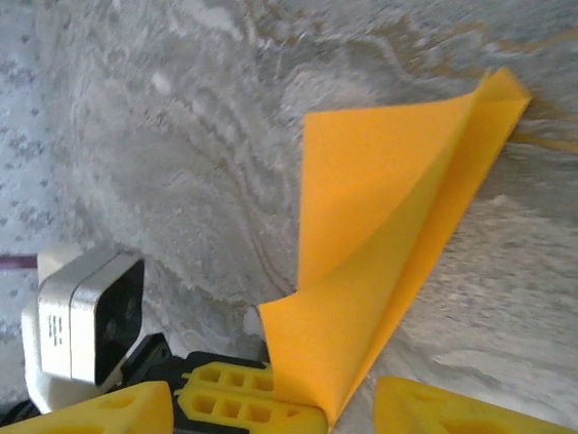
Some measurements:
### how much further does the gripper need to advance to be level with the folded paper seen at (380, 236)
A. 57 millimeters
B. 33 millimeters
A

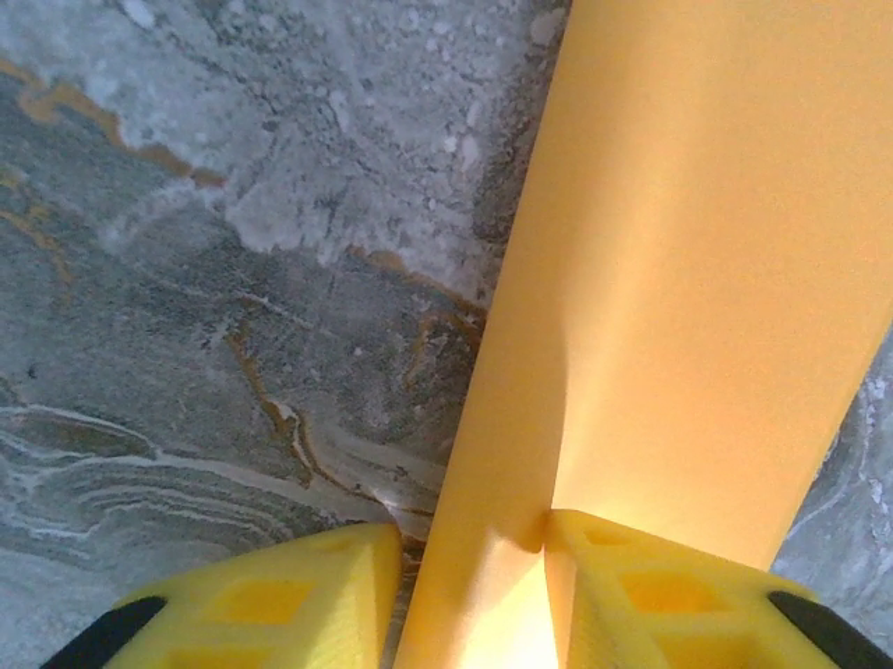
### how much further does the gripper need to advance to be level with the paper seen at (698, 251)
17 millimeters

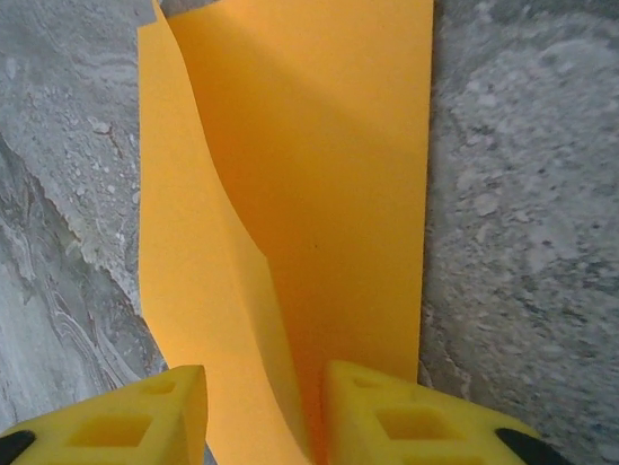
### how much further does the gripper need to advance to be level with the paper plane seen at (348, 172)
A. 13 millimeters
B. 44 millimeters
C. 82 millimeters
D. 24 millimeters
D

